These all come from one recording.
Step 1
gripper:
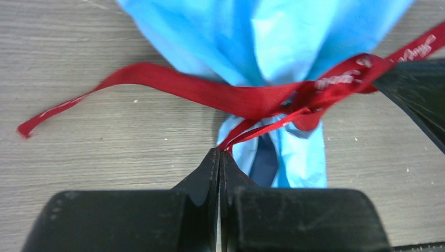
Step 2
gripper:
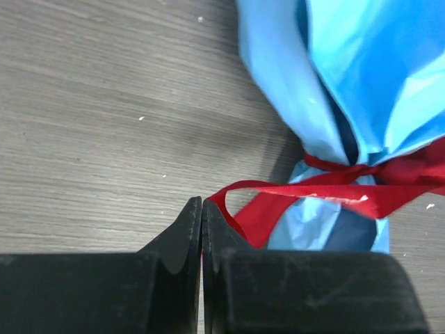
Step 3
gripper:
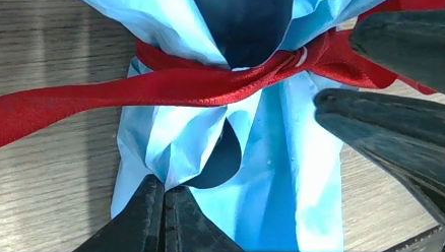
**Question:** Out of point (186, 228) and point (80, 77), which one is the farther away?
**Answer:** point (80, 77)

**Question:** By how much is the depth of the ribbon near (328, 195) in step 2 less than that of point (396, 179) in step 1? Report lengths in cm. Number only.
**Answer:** 11.1

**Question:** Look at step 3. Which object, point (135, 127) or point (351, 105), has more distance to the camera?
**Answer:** point (135, 127)

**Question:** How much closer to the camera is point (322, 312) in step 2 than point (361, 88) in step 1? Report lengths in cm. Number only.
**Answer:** 10.1

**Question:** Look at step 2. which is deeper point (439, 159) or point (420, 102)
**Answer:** point (439, 159)

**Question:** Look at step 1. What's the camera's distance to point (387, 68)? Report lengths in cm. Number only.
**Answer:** 12.9

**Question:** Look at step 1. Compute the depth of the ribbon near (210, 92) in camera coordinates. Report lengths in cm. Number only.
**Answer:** 15.6

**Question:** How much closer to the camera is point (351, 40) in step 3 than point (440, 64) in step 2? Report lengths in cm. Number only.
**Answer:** 2.1

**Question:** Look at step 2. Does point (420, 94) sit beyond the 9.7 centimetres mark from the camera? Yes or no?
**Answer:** Yes

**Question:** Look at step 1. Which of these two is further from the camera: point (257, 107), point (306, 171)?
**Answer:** point (306, 171)

